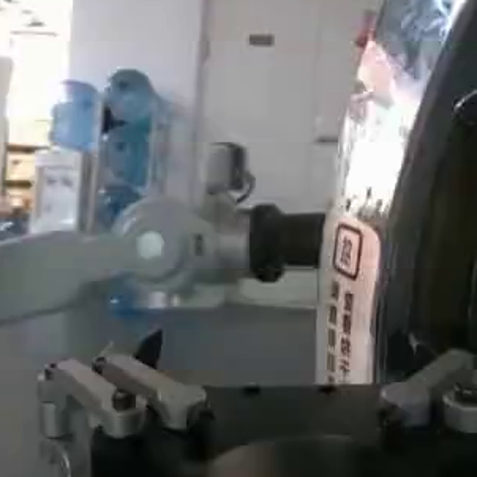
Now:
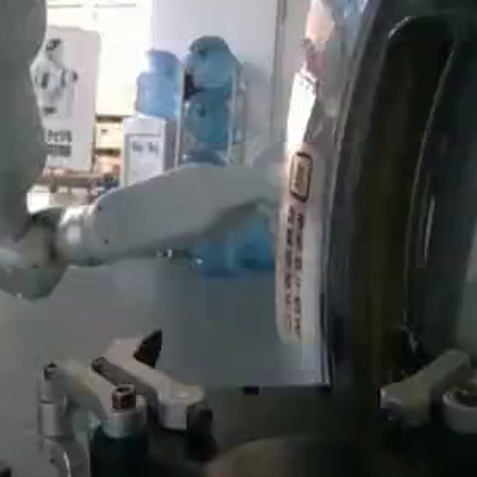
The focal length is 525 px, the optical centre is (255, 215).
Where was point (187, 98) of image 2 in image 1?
[105, 131]
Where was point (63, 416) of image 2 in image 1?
on the gripper
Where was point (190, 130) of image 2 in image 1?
[107, 164]
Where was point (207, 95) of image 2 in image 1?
[127, 129]
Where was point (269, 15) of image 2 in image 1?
[192, 52]
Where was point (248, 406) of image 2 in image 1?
on the gripper
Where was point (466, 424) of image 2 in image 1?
on the gripper
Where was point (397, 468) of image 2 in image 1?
on the gripper
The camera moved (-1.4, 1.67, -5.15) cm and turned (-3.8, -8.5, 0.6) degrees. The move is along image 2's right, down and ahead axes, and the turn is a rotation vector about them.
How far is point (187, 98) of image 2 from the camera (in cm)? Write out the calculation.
Same point in image 1: (105, 131)
Lens distortion: small
Corrected for the turn = (105, 131) rotated by (3.8, 8.5, -0.6) degrees = (184, 99)
Shift in x = 184 - 187 = -3 px, too small to triangulate
Depth by eye ≈ 389.8 cm
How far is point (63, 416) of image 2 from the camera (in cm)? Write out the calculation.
Same point in image 1: it moves with the camera, so can't triangulate
Depth by eye ≈ 15.1 cm
